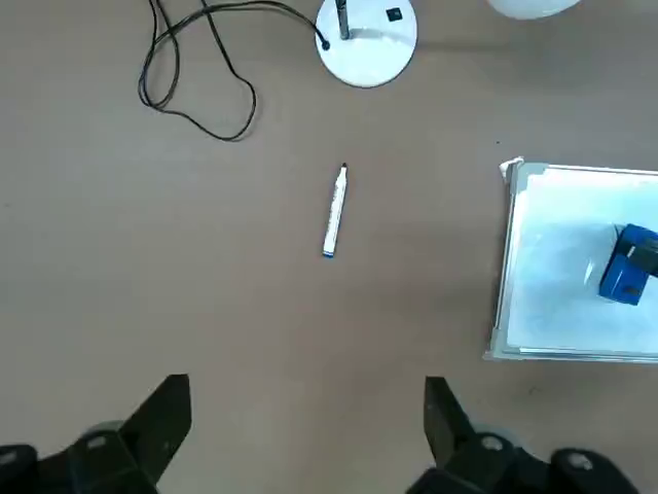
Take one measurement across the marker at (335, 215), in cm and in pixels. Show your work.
Real size ≈ 13.6 cm
Edge pixels: (327, 257), (345, 164)
Size in the image = √((345 − 327)² + (257 − 164)²) = 95 px
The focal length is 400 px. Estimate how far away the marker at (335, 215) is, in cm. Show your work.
Depth = focal length × real size / size in the image = 400 × 13.6 / 95 = 57.3 cm
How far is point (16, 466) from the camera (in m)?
0.089
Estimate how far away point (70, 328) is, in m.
0.602
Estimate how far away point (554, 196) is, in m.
0.578
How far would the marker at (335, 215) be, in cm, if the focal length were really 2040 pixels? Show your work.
Depth = focal length × real size / size in the image = 2040 × 13.6 / 95 = 292.0 cm
